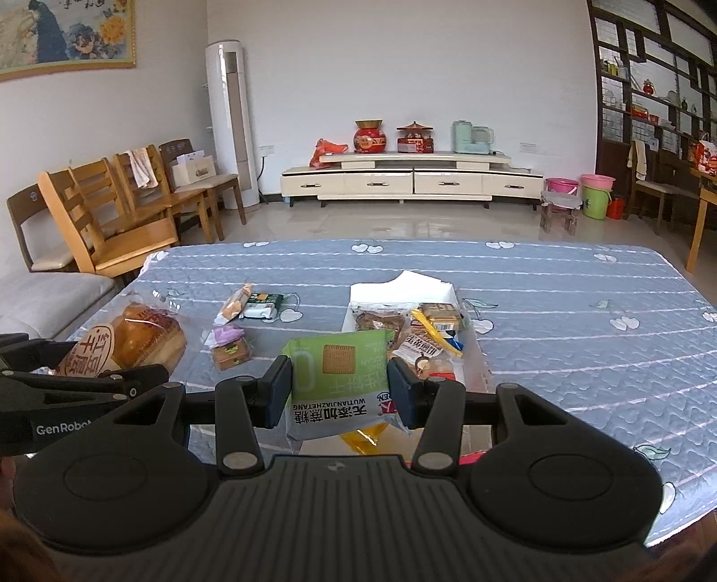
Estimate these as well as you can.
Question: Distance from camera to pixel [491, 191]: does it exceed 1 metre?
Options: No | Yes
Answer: Yes

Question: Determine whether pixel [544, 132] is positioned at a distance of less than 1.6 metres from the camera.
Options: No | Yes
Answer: No

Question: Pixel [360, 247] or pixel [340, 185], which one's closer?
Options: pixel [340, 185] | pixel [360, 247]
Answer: pixel [360, 247]

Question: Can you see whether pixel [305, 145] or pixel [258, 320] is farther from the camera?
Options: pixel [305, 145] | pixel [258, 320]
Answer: pixel [305, 145]

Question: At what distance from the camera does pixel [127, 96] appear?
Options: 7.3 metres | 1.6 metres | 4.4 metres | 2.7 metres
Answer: 1.6 metres

